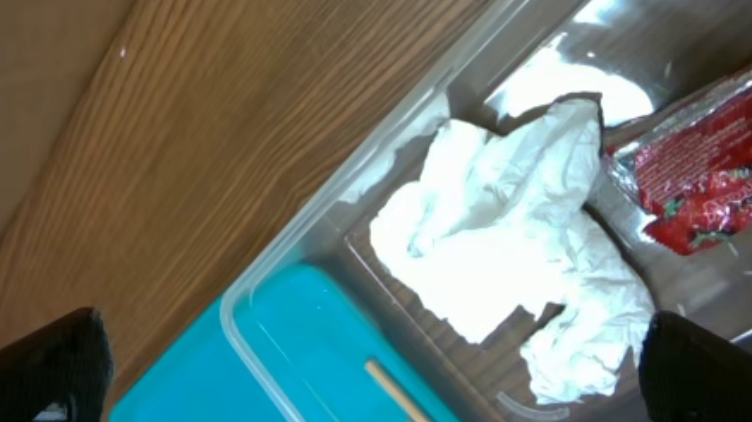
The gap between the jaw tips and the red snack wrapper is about 7.3 in.
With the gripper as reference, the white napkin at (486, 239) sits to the right.
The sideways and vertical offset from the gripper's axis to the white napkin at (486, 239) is 2.1 in to the right and 3.2 in down.
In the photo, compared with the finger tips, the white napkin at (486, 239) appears higher.
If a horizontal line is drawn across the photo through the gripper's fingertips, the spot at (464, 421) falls below it.
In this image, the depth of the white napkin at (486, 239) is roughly 10.2 in.
